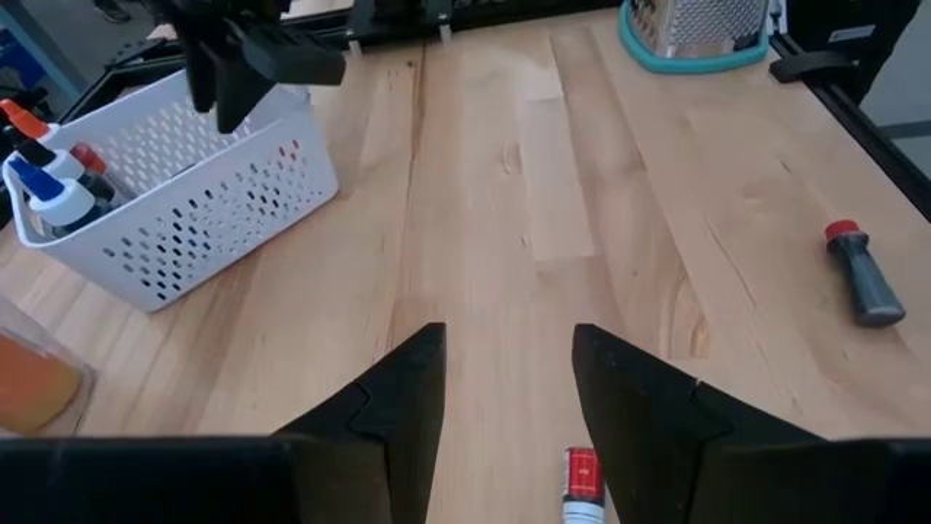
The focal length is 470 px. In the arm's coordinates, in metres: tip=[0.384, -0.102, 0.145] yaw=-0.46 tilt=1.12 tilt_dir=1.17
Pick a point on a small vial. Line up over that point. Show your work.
Small vial: at (581, 482)
Spot straight below the gripper: below the picture
Error right in the picture ≈ 0.023 m
Error up in the picture ≈ 0.014 m
Picture right, in the arm's axes = (cos(yaw), sin(yaw)) = (cos(-0.46), sin(-0.46)) = (0.896, -0.444)
Picture up, in the arm's axes = (-sin(yaw), cos(yaw)) = (0.444, 0.896)
Move = error right × picture right + error up × picture up = 0.023 × (0.896, -0.444) + 0.014 × (0.444, 0.896) = (0.027, 0.002) m
Goal = tip + move = (0.384, -0.102) + (0.027, 0.002) = (0.411, -0.100) m
Distance to move = √(0.027² + 0.002²) = 0.027 m
Lined up before moving (within 0.02 m)? 0.027 ≥ 0.02, so no
